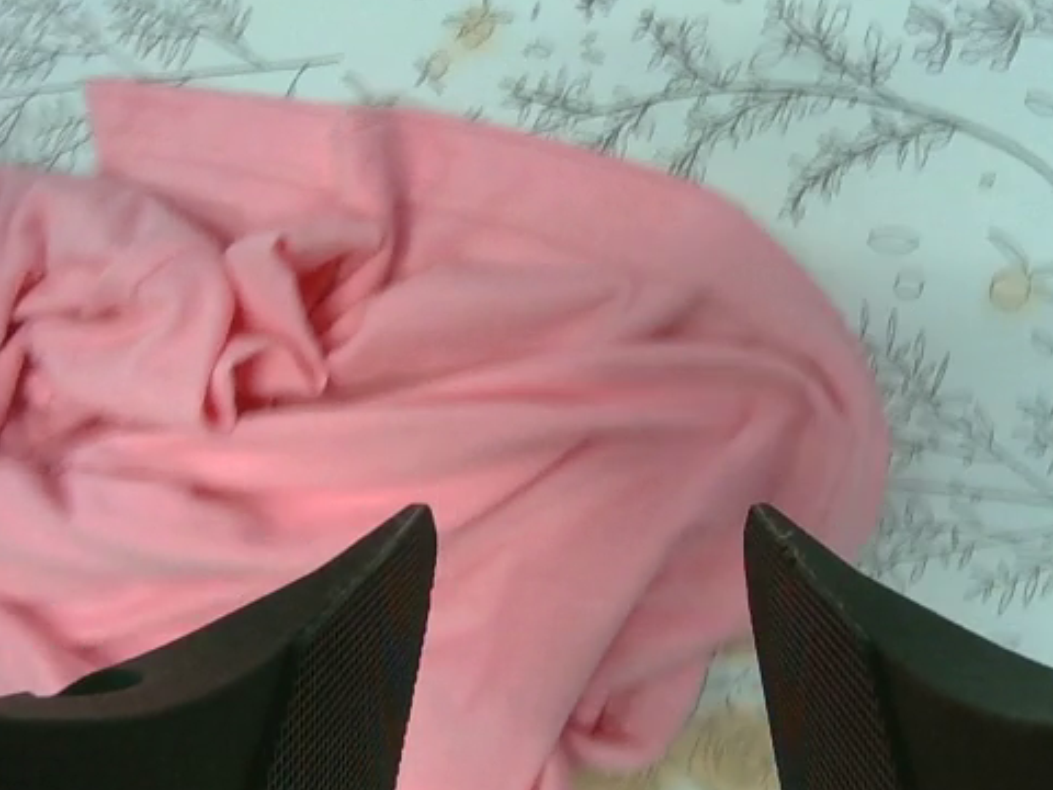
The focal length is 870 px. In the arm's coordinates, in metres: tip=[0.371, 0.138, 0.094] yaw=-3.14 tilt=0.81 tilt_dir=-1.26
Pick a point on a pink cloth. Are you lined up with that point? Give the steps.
Pink cloth: at (183, 365)
Going straight down, the gripper lands at: (679, 459)
Gap right in the image: about -0.129 m
Gap up in the image: about 0.023 m
Image right, in the arm's axes = (cos(yaw), sin(yaw)) = (cos(-3.14), sin(-3.14)) = (-1.000, -0.002)
Image up, in the arm's axes = (-sin(yaw), cos(yaw)) = (0.002, -1.000)
Move = gap right * image right + gap up * image up = -0.129 * (-1.000, -0.002) + 0.023 * (0.002, -1.000) = (0.129, -0.023) m
Target = tip + move = (0.371, 0.138) + (0.129, -0.023) = (0.500, 0.115) m
Length of the move = sqrt(0.129^2 + (-0.023)^2) = 0.131 m
Lined up (within 0.02 m)? 0.131 >= 0.02, so no
